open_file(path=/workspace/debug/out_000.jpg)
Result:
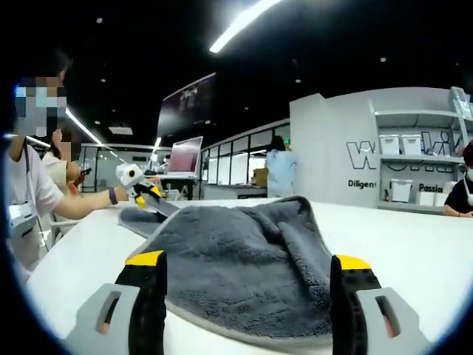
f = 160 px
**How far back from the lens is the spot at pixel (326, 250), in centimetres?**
21.4

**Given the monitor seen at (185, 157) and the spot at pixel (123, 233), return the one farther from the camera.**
monitor seen at (185, 157)

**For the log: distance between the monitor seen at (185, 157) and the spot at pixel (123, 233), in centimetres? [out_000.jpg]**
77.4

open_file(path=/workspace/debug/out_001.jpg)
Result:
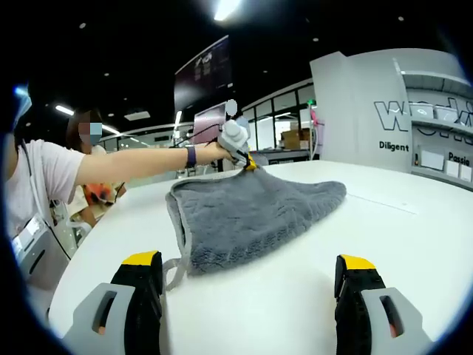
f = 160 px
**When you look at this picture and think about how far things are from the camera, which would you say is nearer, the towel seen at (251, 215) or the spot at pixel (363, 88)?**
towel seen at (251, 215)

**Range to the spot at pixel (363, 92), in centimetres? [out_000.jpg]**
178.3

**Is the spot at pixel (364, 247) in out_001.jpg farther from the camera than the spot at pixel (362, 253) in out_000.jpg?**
no

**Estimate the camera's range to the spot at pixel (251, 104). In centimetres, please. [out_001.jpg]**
495.7

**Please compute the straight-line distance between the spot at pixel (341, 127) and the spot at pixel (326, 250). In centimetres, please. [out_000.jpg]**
275.4

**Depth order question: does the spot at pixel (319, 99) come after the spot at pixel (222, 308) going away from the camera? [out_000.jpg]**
yes

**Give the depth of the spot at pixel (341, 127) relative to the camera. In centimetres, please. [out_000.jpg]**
222.8

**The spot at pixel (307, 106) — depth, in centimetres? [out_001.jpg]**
320.4

